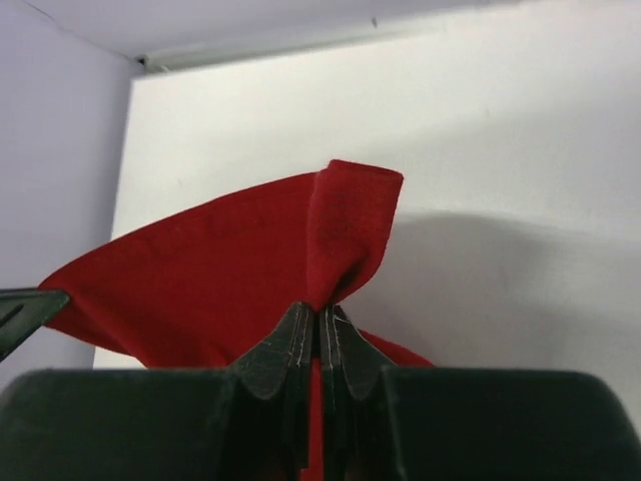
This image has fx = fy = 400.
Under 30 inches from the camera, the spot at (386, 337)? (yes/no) yes
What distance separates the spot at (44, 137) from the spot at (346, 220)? Best guess: 29.3 inches.
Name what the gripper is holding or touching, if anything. a red cloth
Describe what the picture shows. A dark gripper pinches a piece of red fabric above a plain white surface, while another dark gripper tip at the left edge touches the fabric's corner.
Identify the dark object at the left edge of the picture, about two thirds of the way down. the tip of another gripper
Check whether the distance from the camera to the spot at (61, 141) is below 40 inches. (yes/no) yes
